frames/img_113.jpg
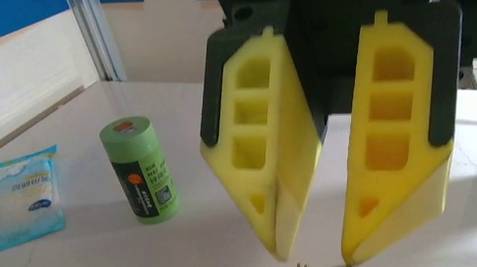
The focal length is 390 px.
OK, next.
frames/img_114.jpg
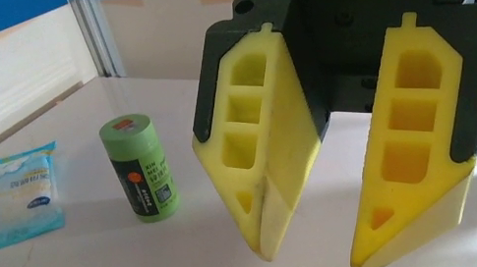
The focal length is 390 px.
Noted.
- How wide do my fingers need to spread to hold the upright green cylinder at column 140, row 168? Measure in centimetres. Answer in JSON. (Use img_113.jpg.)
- {"value_cm": 4.8}
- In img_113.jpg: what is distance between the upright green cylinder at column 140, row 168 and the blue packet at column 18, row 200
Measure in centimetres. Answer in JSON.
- {"value_cm": 19.4}
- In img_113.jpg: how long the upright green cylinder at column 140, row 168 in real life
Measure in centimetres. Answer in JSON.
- {"value_cm": 11.5}
